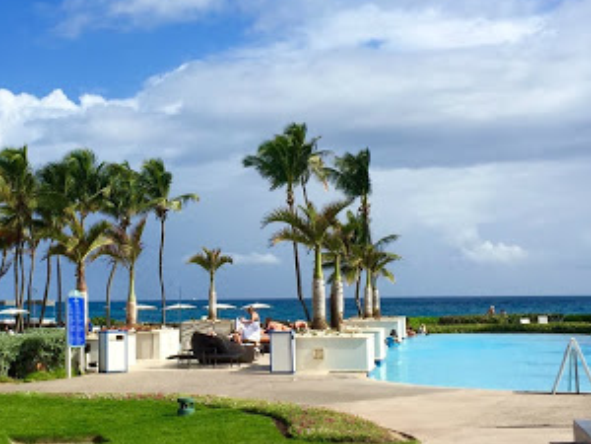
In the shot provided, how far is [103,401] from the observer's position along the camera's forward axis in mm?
16454

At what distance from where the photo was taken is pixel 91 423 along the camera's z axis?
1387 cm

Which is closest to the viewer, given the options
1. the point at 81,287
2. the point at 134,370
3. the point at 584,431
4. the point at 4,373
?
the point at 584,431

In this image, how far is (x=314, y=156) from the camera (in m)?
42.8

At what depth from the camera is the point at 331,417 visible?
1393cm

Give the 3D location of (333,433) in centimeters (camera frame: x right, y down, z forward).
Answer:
(47, 273, 1239)

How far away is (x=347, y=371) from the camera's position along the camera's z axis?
77.7 feet

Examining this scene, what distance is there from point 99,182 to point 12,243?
40.3ft

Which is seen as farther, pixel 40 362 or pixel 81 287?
pixel 81 287

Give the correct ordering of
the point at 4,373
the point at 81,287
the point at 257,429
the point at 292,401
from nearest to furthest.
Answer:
the point at 257,429 < the point at 292,401 < the point at 4,373 < the point at 81,287

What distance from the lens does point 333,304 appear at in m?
40.5

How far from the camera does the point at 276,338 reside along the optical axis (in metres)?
23.4

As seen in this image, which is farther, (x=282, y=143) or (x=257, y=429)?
(x=282, y=143)

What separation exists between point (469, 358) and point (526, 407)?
2022cm

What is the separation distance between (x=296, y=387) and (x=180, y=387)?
2465 mm

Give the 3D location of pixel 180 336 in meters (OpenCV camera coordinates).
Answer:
(-4.18, 4.11, 33.33)

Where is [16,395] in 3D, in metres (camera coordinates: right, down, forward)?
(-5.29, 3.30, 17.27)

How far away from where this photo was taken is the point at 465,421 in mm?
14136

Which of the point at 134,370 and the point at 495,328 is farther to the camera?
the point at 495,328

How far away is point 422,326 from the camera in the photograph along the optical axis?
53614 mm

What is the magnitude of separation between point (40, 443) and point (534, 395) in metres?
8.94

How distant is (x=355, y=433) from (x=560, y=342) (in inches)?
1354

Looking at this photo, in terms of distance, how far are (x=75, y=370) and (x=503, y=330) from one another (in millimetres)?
35360
